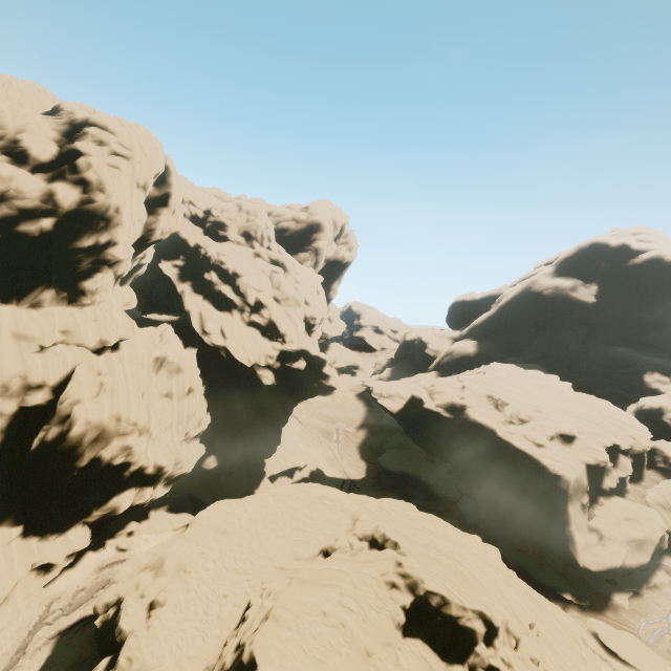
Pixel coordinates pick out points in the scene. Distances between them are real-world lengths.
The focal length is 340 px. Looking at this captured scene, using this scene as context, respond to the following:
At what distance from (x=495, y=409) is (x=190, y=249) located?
5172 cm

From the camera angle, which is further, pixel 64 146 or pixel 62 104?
pixel 62 104

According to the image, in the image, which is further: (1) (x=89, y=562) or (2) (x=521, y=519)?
(2) (x=521, y=519)

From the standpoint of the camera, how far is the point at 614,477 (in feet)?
126

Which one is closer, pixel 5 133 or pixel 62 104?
pixel 5 133

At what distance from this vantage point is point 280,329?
161ft

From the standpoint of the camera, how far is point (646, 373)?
55.8 metres

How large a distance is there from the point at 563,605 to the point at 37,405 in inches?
1852

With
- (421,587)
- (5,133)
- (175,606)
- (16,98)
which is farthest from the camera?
(16,98)

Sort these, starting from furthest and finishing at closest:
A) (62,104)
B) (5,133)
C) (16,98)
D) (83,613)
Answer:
(16,98) → (62,104) → (5,133) → (83,613)

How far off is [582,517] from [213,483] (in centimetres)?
4233

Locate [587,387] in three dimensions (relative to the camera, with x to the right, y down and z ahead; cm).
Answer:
(4486, 923, 5969)

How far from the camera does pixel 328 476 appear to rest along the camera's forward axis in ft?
193

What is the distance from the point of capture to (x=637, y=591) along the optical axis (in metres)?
31.2

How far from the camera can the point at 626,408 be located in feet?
174

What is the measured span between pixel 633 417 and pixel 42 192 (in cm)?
7047

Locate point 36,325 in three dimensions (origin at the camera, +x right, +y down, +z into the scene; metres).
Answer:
(-22.72, -0.76, 25.47)

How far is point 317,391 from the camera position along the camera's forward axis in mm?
49781

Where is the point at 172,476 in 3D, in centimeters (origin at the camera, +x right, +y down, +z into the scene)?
(-1757, 1520, 3616)

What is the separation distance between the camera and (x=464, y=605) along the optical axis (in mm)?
14273

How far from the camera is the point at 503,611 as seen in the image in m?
15.2

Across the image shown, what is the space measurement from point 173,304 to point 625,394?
74.1 m

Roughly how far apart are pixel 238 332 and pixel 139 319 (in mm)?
16800
